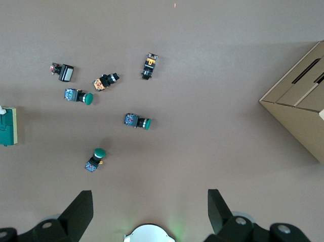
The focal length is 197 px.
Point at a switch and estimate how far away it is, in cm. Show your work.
Location: (8, 126)
Edge pixels: (8, 107), (8, 145)
Size in pixels = 145 - 107 = 38 px
Actual size ≈ 12.0 cm
Depth = focal length * actual size / size in pixels = 197 * 12.0 / 38 = 62.2 cm
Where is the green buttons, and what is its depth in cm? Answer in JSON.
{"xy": [137, 121], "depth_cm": 60.8}
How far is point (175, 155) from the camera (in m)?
0.658
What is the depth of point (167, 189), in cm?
68.5
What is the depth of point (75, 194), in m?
0.693
